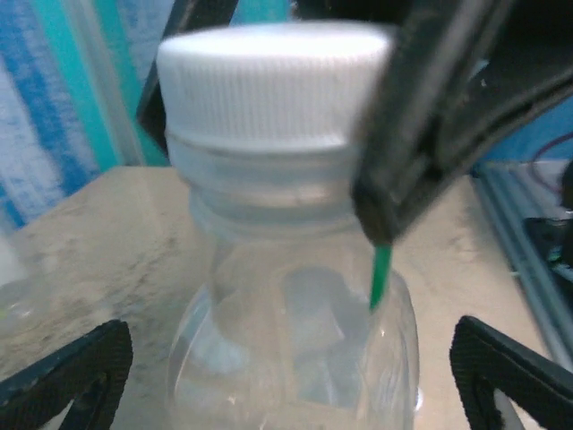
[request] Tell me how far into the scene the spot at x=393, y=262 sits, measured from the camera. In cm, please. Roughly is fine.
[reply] Roughly 42 centimetres
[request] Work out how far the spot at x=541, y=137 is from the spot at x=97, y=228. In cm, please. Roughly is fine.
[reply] Roughly 75 centimetres
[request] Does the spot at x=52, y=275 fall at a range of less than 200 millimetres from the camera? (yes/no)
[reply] No
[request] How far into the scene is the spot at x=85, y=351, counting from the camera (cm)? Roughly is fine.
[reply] Roughly 8 centimetres
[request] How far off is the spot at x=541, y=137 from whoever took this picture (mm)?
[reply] Roughly 591 millimetres
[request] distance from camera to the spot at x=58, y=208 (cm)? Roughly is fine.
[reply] Roughly 61 centimetres
